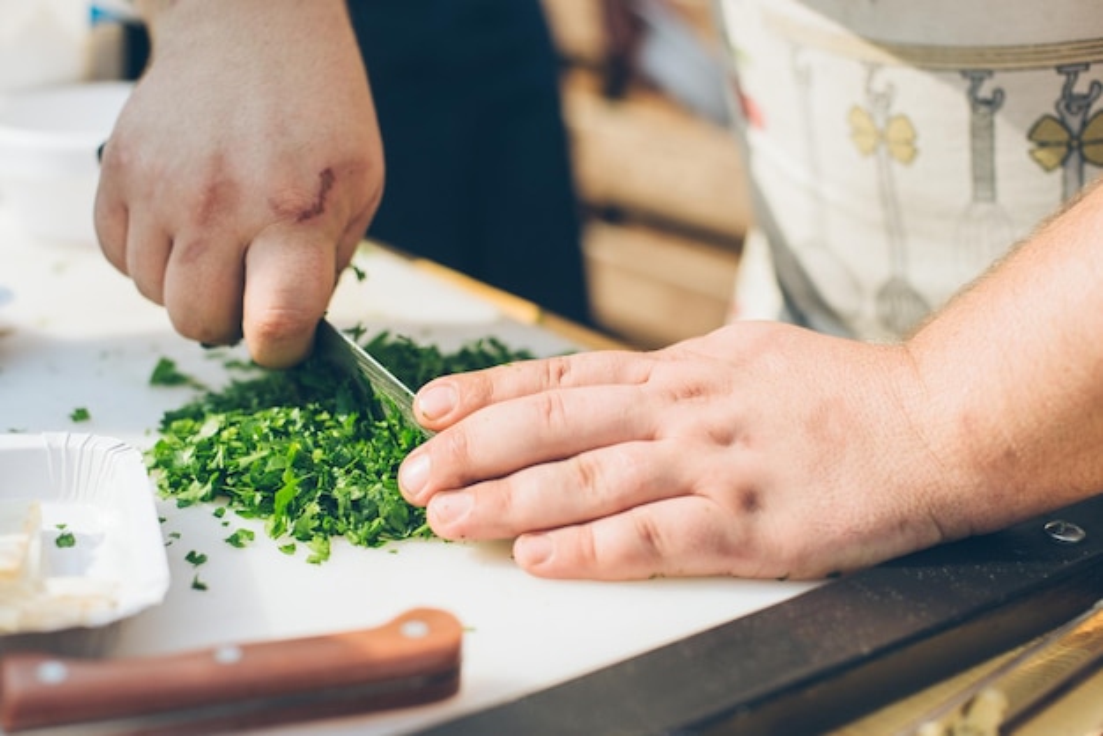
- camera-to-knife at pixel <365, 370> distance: 64.0 cm
